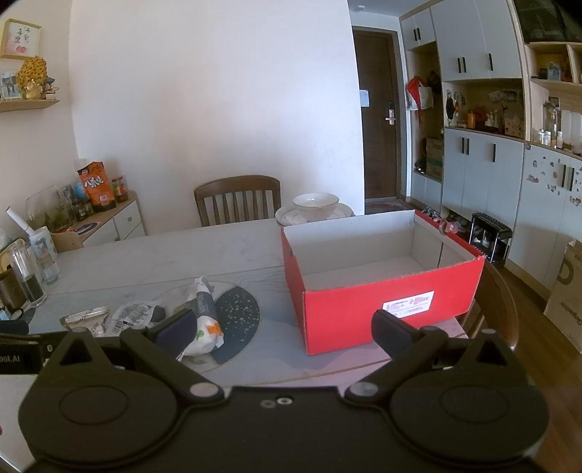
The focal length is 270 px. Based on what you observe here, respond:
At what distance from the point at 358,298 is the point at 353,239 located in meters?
0.220

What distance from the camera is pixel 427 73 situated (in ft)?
7.724

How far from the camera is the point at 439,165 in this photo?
2339mm

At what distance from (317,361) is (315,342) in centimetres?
2.9

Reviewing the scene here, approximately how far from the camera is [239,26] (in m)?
1.032

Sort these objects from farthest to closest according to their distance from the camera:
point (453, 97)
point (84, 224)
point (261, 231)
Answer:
point (453, 97) > point (84, 224) > point (261, 231)

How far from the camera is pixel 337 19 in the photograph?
1.049 metres

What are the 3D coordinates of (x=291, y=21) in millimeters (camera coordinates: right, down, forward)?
(34, -1178, 1045)

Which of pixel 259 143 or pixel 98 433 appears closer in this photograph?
pixel 98 433

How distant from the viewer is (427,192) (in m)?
2.670

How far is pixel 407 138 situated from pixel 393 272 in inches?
112.92

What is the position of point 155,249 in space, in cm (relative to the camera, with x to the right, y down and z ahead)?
(-37.3, 0.5, 71.8)

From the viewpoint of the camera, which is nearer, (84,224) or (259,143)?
(84,224)

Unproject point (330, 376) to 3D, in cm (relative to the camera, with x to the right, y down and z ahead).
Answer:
(5.8, 16.2, 31.3)

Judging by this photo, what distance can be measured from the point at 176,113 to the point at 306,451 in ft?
4.848

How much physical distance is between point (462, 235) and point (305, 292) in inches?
96.71

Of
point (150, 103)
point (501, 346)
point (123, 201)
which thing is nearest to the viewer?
point (501, 346)

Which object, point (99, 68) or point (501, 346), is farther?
point (99, 68)

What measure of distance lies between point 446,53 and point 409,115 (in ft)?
3.328

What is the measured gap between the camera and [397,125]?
9.200ft

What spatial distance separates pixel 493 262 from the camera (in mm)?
1605

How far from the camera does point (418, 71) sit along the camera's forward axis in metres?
2.363

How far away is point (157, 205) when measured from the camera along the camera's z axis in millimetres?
1393
